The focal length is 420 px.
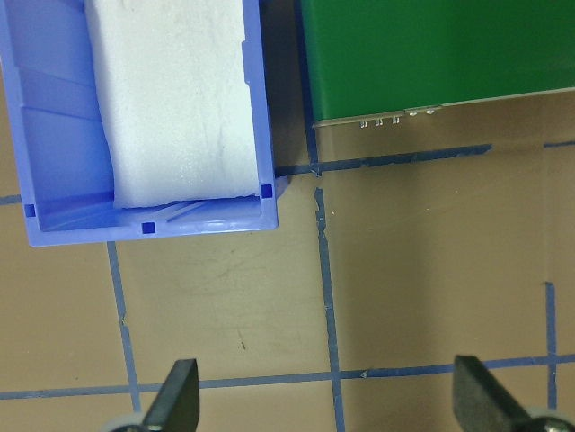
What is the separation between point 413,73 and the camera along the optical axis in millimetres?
360

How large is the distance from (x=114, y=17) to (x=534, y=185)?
0.46m

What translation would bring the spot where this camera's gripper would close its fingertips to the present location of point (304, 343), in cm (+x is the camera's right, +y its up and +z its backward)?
(0.4, -8.6, -31.8)

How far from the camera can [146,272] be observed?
477 mm

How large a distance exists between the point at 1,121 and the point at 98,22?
16.6 centimetres

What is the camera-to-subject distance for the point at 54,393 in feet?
1.66

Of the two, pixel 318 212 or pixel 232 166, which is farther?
pixel 318 212

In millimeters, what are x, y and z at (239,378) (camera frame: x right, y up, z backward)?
(-59, -188, -489)

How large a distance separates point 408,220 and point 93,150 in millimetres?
330

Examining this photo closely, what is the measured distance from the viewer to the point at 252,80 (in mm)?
304

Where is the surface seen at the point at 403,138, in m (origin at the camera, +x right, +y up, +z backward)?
(0.120, 0.083, -0.438)

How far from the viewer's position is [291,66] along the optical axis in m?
0.43

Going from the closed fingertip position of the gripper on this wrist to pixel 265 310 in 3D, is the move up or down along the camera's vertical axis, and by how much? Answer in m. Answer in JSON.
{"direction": "down", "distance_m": 0.049}

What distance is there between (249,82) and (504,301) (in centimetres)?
36.0

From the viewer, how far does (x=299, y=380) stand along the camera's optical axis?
0.48m

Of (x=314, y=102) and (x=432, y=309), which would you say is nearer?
(x=314, y=102)

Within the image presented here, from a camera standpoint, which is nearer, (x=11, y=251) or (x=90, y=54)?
(x=90, y=54)

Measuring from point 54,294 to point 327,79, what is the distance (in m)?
0.39

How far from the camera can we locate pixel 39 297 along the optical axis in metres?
0.49

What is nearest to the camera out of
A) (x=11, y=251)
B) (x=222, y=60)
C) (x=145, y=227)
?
(x=145, y=227)

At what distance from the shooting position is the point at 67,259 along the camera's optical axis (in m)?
0.48

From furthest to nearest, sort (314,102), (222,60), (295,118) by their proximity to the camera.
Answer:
(295,118) > (222,60) > (314,102)

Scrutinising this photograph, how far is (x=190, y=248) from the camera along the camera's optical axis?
18.49 inches

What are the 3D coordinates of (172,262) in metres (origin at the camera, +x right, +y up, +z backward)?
(-0.133, -0.051, -0.473)

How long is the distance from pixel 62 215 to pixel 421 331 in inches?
15.06

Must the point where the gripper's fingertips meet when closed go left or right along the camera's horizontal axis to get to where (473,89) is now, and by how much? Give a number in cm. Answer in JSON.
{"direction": "right", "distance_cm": 14.6}

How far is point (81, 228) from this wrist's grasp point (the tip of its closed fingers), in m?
0.26
